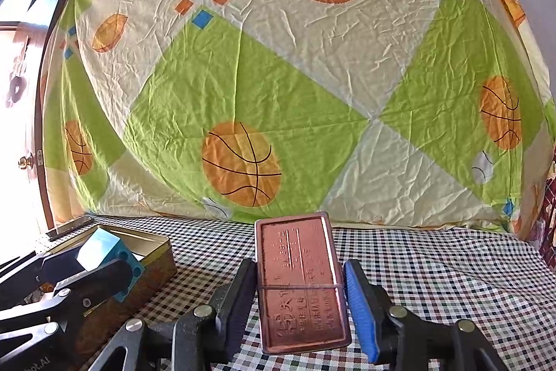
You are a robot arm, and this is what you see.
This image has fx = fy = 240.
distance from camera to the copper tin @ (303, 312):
10 cm
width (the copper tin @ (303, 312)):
4 cm
